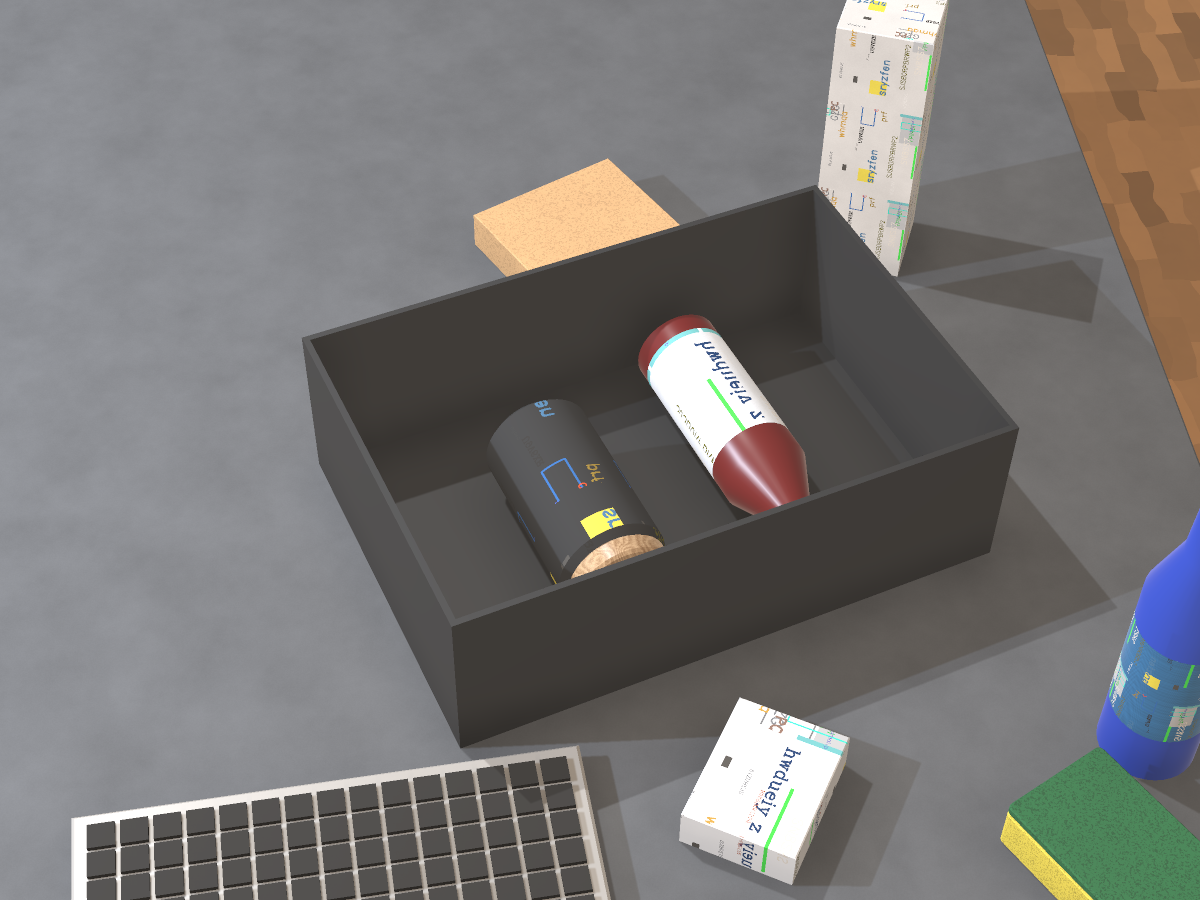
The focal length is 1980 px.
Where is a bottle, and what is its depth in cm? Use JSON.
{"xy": [724, 415], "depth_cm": 132.0}
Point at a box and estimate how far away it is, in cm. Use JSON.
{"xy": [764, 790], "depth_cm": 115.4}
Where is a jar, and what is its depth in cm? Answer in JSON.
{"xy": [568, 490], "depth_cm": 125.3}
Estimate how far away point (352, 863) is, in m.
1.14
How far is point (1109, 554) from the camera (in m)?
1.32
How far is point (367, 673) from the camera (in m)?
1.25
